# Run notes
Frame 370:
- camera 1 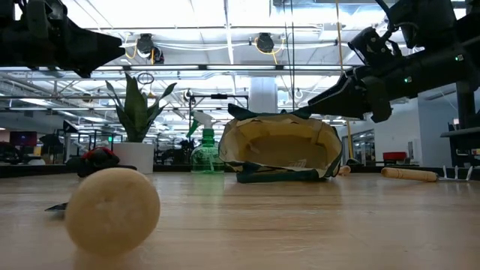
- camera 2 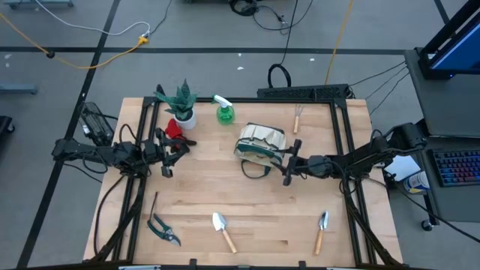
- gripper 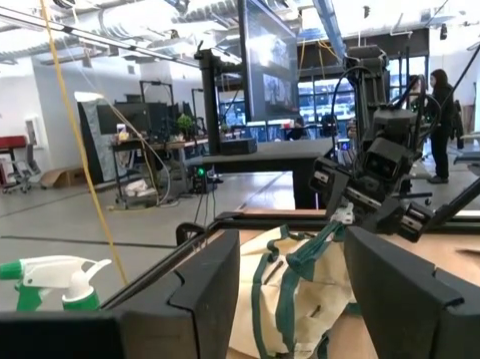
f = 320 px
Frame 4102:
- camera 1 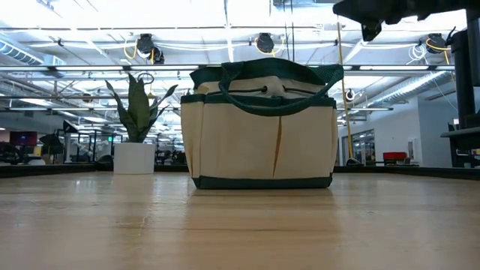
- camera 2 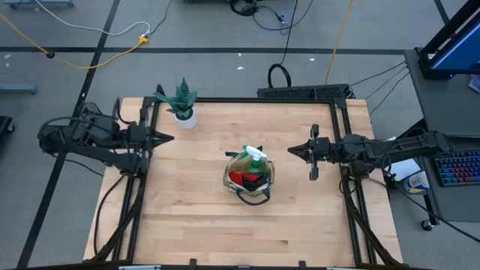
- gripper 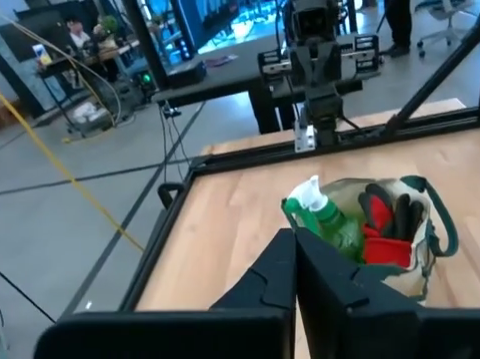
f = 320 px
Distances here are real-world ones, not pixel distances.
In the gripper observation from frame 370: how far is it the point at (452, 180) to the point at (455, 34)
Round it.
8 feet
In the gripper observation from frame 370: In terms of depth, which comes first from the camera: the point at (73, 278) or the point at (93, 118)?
the point at (73, 278)
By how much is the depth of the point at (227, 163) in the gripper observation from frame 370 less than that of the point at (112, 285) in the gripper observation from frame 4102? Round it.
2 feet
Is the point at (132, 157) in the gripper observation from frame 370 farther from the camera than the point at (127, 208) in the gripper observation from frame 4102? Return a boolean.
true
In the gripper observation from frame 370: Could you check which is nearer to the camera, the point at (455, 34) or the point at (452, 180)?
the point at (452, 180)
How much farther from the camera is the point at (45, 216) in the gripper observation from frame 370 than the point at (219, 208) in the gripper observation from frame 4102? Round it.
13 feet
